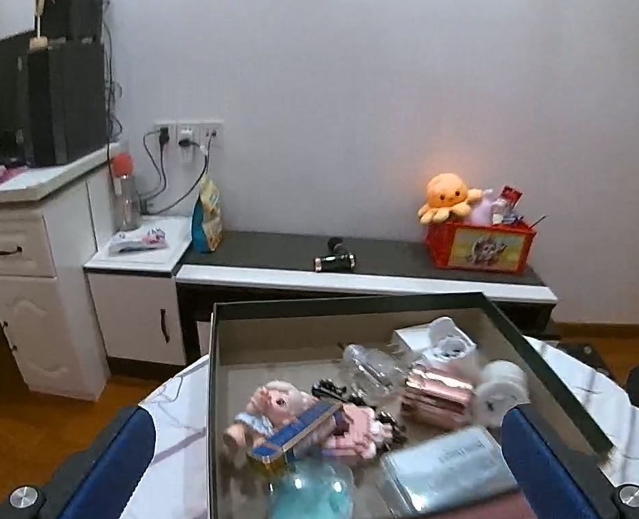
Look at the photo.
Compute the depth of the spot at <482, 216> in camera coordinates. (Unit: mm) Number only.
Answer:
1268
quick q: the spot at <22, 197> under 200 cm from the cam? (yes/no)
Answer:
Yes
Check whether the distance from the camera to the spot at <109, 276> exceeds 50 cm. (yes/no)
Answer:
Yes
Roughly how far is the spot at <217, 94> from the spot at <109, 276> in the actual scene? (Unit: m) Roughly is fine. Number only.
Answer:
0.68
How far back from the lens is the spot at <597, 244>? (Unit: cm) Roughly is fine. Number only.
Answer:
150
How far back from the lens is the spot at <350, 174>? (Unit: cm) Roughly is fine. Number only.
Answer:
141
